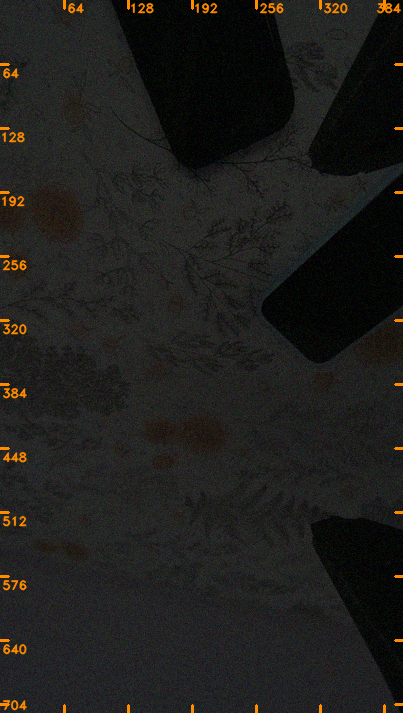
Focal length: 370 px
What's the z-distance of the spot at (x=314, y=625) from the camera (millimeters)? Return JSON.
{"result_mm": 463}
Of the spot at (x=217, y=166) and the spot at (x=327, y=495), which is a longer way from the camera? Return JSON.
{"result": "spot at (x=327, y=495)"}
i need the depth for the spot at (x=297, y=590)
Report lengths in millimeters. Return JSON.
{"result_mm": 437}
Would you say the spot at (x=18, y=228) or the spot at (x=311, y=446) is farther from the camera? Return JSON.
{"result": "spot at (x=311, y=446)"}
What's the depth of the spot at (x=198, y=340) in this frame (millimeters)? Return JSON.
{"result_mm": 293}
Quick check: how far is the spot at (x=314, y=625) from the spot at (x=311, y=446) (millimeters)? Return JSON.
{"result_mm": 301}
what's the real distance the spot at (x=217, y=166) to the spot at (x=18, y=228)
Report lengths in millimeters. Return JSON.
{"result_mm": 153}
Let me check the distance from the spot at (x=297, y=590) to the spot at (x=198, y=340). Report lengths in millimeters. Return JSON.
{"result_mm": 352}
